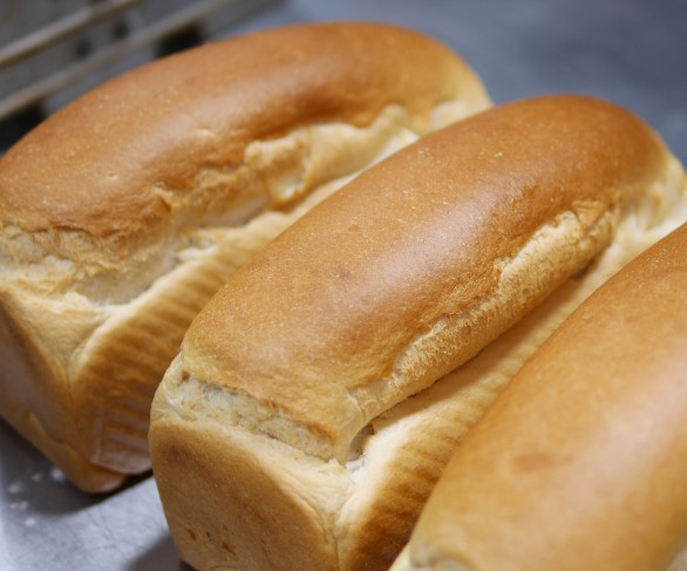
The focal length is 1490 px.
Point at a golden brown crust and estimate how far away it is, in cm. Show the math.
Pixel: (419, 265)
Edge pixels: (225, 388), (640, 121)
Apparent size = √((640 − 225)² + (388 − 121)²) = 493 px
Physical size ≈ 19.0 cm
Depth = focal length × physical size / apparent size = 1490 × 19.0 / 493 = 57.4 cm
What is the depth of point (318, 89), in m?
0.69
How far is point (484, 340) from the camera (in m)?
0.58
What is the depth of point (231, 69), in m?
0.68
